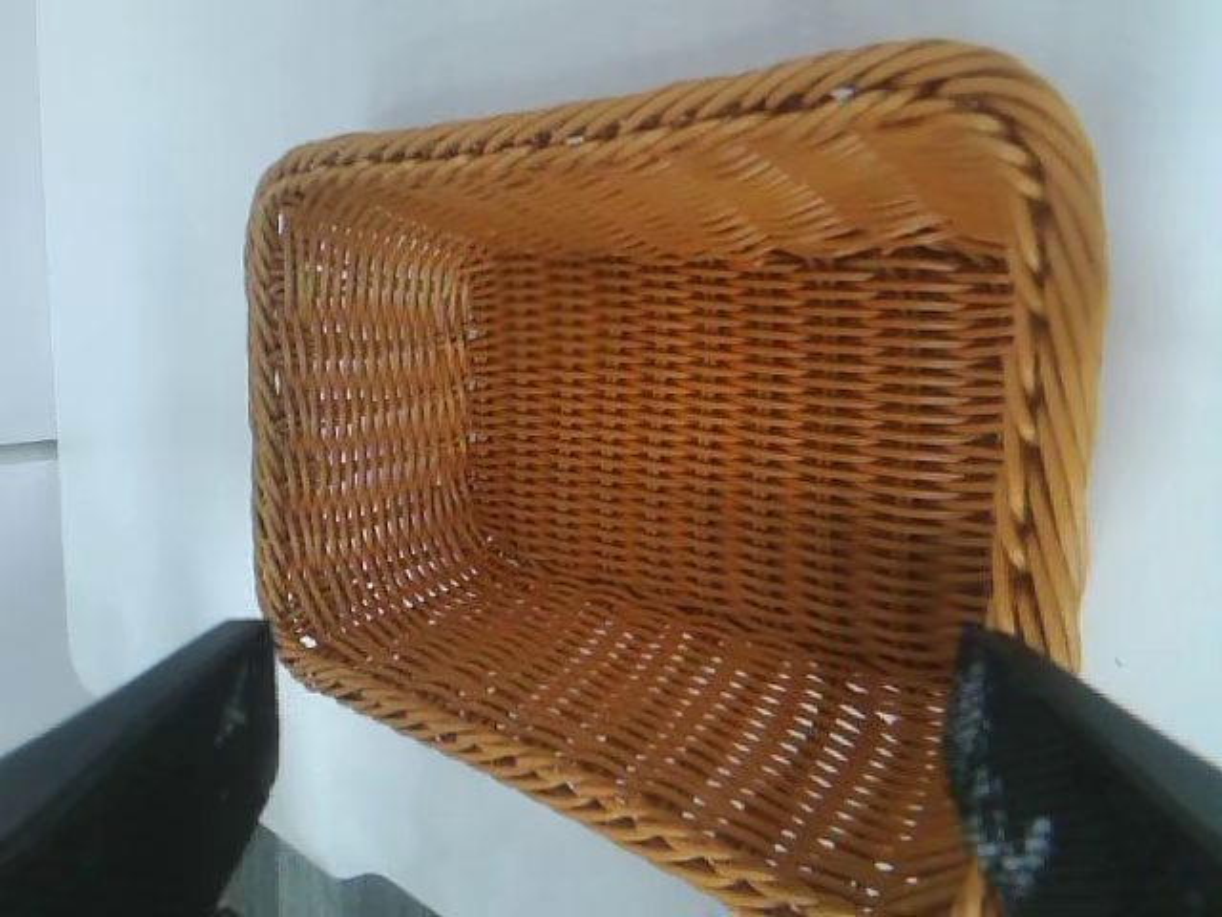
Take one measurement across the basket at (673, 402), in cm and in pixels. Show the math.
Actual span ≈ 18.9 cm
Opposite edges: (673, 86), (683, 876)
Span in the image = sqrt((683 - 673)^2 + (876 - 86)^2) = 790 px
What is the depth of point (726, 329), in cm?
31.3
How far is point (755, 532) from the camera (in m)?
0.311
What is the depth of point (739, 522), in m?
0.315
